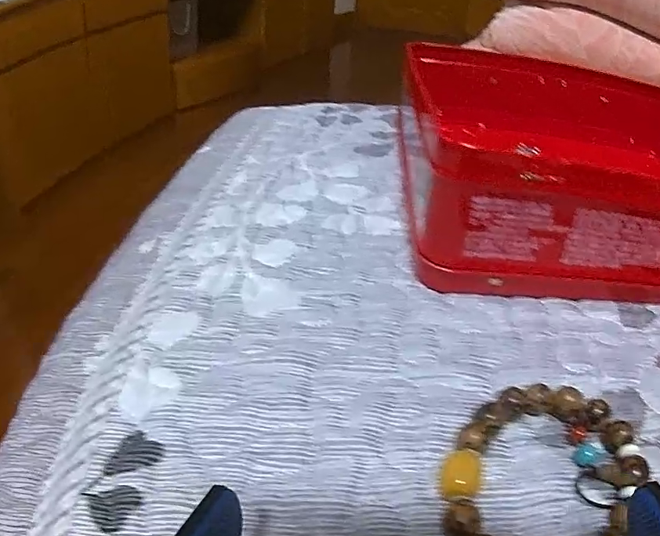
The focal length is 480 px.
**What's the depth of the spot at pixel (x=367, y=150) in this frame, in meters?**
0.331 m.

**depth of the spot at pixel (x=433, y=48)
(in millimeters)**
344 mm.

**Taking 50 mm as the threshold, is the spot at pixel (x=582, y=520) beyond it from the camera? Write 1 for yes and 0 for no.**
1

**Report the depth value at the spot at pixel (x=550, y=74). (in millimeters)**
346 mm.

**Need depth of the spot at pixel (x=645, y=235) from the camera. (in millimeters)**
177 mm.

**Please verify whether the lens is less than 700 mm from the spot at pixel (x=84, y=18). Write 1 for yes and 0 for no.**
0

